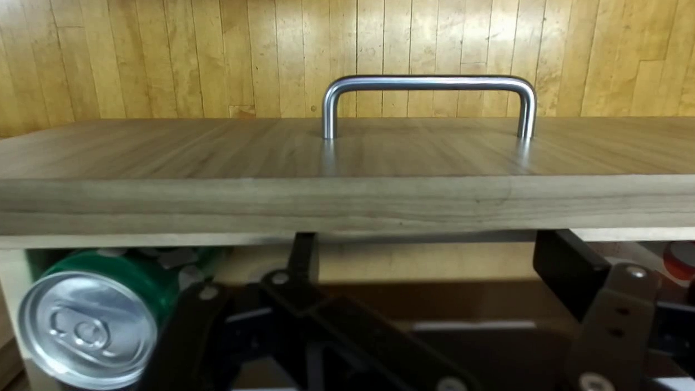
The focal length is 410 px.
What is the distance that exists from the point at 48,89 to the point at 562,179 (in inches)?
42.33

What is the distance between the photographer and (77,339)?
0.16 m

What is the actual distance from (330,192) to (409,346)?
7.2cm

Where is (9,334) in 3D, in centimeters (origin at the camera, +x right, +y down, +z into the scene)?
(-17.8, 7.3, 21.5)

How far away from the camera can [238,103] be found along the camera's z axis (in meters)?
0.91

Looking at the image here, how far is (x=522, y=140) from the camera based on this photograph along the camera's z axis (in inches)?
8.05

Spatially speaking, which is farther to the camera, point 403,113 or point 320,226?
point 403,113

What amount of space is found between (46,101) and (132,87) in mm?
193

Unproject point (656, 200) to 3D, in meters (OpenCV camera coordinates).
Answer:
(0.112, 0.002, 0.146)

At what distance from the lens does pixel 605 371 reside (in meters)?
0.07

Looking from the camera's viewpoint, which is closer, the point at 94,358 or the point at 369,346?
the point at 369,346

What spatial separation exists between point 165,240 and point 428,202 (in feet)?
0.31

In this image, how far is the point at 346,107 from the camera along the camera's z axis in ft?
3.03

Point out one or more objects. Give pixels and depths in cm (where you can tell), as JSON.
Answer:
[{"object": "metal bar handle", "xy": [429, 83]}, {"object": "green can", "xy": [92, 323], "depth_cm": 15.7}]

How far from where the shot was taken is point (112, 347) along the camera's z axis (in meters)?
0.16

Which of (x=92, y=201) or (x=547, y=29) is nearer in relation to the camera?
(x=92, y=201)

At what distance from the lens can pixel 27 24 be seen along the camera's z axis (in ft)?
2.81

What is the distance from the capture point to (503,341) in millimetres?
90
